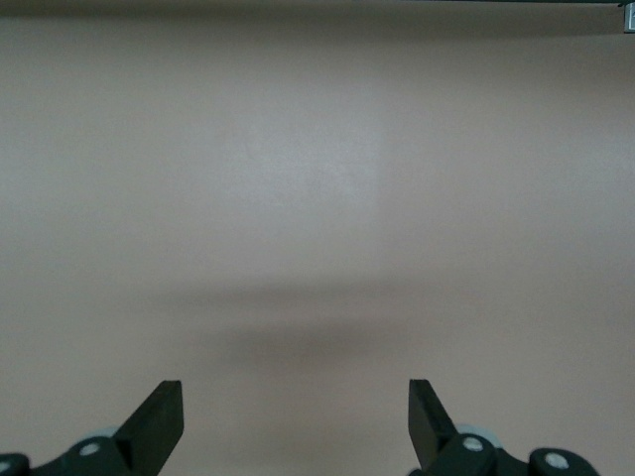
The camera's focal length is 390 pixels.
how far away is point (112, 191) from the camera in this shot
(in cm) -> About 56.6 cm
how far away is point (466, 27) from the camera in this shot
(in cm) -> About 57.2 cm
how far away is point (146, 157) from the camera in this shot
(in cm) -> About 56.5 cm
